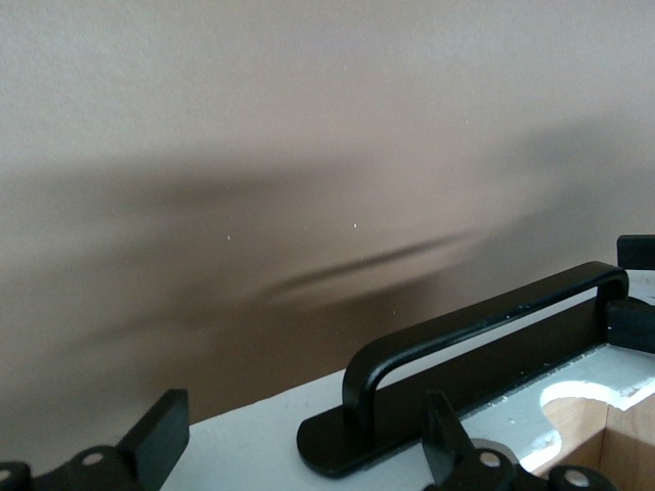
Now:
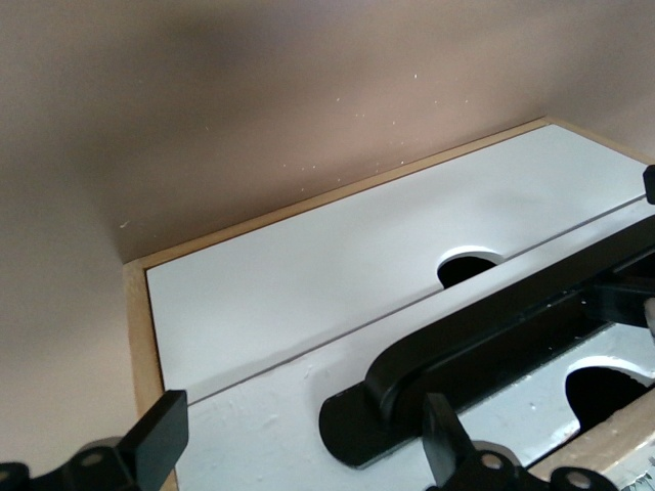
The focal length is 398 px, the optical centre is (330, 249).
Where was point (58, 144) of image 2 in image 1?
[136, 376]
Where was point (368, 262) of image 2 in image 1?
hidden
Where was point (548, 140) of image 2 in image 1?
hidden
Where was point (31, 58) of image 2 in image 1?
[137, 323]
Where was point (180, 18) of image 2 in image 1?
[235, 293]
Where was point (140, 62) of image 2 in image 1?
[204, 320]
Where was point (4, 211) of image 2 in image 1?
[82, 427]
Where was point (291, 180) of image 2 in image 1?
hidden
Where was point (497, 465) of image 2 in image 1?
on the gripper
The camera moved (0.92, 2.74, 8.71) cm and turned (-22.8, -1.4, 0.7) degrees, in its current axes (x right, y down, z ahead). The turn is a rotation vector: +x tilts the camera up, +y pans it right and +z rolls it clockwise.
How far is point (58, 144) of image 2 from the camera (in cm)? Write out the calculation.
Same point in image 1: (136, 376)
Lens distortion: small
With the camera's turn undone = (136, 376) rotated by (22.8, 1.4, -0.7) degrees = (157, 215)
Shift in x = 157 - 58 = 99 px
Pixels from centre = 157 - 330 = -173 px
Depth = (focal length * move right - pixels from centre * move ahead) / shift = (398 * 0.92 - (-173) * 8.71) / 99 = (366.16 - (-1506.83)) / 99 = 1872.99 / 99 = 18.9 cm
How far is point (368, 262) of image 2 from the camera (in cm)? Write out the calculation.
Same point in image 1: hidden, so can't triangulate
Depth by eye ≈ 23.6 cm
